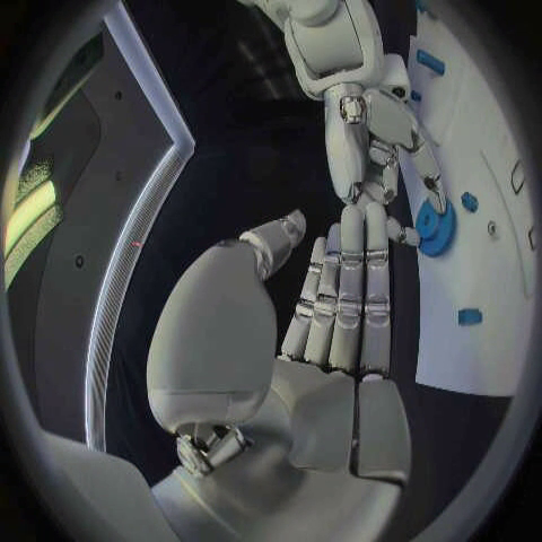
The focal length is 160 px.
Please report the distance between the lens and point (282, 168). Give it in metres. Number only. 0.879
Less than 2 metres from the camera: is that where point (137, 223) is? Yes.
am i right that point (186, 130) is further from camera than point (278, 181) Yes.
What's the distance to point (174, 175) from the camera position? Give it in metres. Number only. 1.138
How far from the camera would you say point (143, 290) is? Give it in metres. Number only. 0.834
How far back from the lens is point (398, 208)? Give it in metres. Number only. 0.274
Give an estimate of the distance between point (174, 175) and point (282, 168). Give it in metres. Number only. 1.022
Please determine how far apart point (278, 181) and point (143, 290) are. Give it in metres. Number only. 1.067
